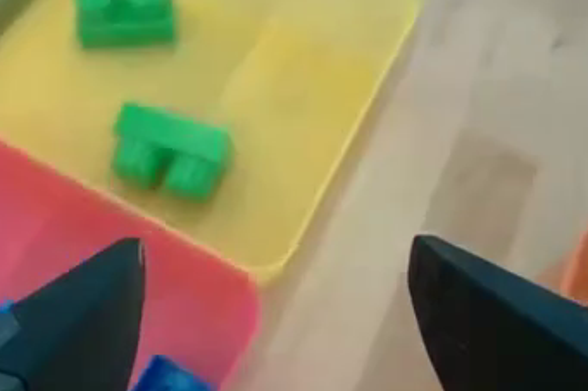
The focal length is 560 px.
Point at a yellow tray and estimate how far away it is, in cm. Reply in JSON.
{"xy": [295, 16], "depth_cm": 35.7}
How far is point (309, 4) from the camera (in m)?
0.343
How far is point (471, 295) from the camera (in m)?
0.083
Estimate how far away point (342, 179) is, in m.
0.322
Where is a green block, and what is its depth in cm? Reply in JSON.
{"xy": [123, 19], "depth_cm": 34.8}
